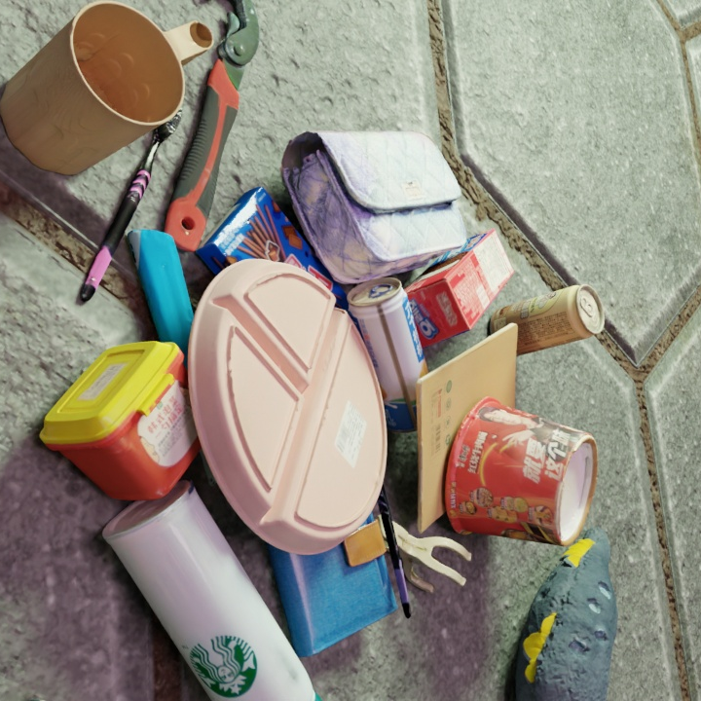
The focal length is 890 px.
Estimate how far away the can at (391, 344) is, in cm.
79.7
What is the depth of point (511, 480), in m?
0.800
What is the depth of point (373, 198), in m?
0.795
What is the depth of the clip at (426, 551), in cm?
79.3
